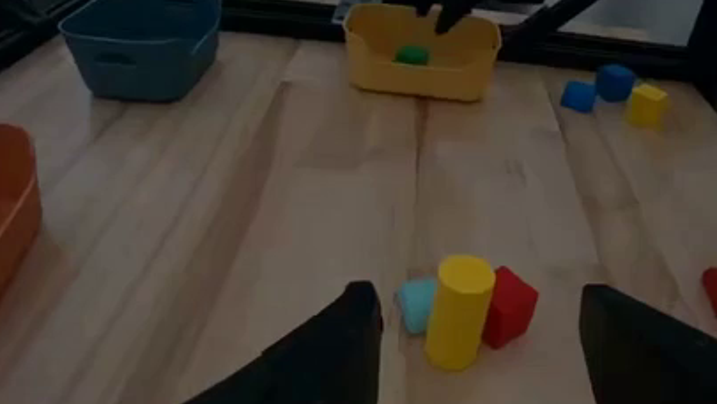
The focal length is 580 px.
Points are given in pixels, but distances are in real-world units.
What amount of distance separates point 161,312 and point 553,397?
0.723ft

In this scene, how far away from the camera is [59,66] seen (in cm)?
58.1

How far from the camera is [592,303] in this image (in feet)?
0.32

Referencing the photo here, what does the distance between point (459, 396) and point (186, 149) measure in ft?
0.97

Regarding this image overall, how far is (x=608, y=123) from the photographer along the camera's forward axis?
21.63 inches

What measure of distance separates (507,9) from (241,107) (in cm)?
43.5

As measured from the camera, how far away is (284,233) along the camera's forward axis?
0.40 meters

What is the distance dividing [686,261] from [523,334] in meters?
0.15

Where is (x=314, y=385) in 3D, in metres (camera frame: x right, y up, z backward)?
(-0.005, -0.021, -0.067)

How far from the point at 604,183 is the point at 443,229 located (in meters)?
0.16

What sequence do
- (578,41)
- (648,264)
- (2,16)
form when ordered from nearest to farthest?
(648,264) < (2,16) < (578,41)

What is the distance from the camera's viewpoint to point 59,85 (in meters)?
0.55

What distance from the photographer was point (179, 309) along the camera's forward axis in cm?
33.9

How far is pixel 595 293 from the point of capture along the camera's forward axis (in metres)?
0.10

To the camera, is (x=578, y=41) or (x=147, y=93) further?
(x=578, y=41)

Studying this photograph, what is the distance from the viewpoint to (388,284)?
14.10 inches

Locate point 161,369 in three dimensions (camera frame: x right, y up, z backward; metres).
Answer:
(-0.099, -0.085, -0.305)

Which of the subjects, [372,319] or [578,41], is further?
[578,41]

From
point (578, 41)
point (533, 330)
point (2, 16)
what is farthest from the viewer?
point (578, 41)

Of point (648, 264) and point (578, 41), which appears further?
point (578, 41)

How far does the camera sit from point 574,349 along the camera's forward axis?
0.32 meters

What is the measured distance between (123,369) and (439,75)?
0.37 meters

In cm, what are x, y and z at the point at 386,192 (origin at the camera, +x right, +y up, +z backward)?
(2.3, 0.7, -43.9)
